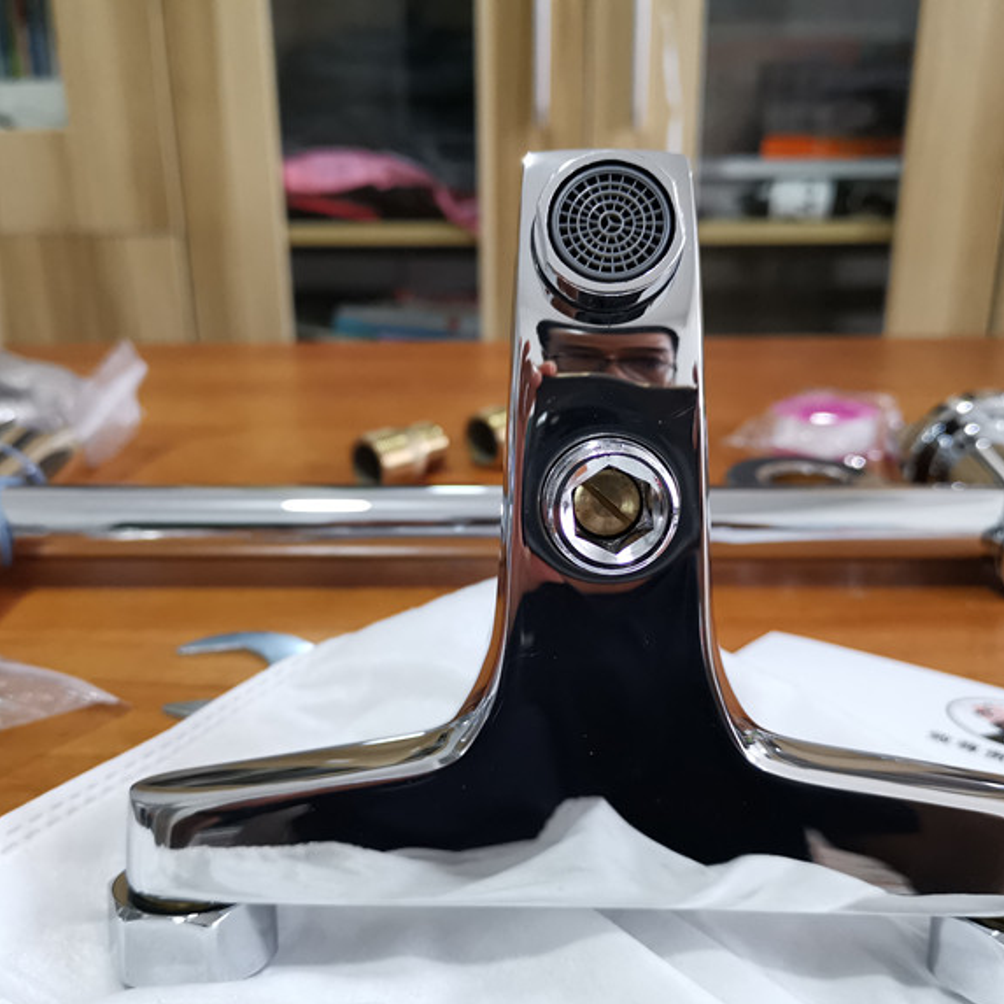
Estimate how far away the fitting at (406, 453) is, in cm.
50.0
